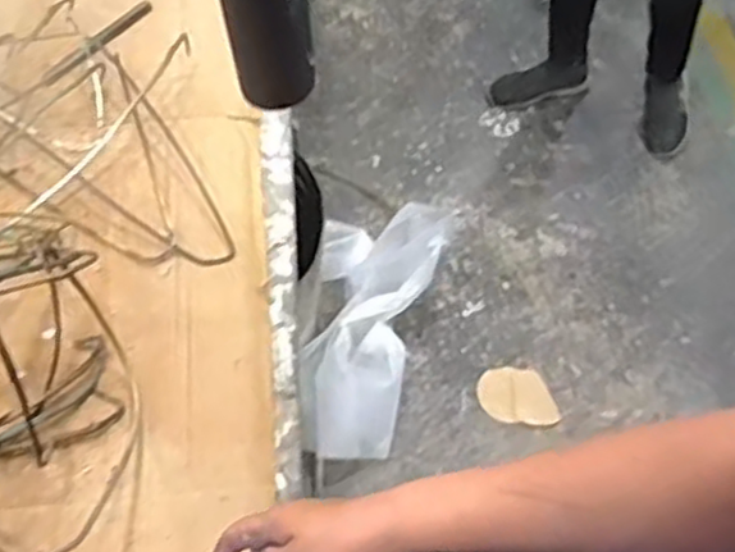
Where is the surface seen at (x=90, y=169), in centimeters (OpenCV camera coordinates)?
(-35.6, -13.6, 111.1)

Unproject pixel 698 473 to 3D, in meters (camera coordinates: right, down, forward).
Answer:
(0.164, 0.098, 0.444)

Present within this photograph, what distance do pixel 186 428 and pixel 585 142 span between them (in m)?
1.55

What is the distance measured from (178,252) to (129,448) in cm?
25.3

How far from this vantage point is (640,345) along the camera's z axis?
183.2cm

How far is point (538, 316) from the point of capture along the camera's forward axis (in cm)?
185.2

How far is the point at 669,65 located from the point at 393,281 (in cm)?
88.6

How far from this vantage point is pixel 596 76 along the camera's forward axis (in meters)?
2.32

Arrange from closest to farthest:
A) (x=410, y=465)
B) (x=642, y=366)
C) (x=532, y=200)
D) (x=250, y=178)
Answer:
(x=250, y=178), (x=410, y=465), (x=642, y=366), (x=532, y=200)

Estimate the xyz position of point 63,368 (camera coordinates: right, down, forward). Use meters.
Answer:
(-0.334, 0.101, 0.957)

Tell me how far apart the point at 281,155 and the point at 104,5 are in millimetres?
342

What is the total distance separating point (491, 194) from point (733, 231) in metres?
0.56

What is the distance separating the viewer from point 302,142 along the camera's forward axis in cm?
211.5

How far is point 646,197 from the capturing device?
208.0 centimetres

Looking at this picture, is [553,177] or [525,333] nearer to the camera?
[525,333]

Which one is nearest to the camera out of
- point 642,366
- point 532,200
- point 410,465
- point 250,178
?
point 250,178

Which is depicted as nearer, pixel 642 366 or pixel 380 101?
pixel 642 366

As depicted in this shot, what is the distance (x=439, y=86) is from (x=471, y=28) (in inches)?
10.10

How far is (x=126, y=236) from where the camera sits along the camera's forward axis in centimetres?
105.8

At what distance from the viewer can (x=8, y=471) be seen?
88.9cm

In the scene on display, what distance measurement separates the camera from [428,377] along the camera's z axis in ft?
5.75

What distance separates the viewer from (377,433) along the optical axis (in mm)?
1614
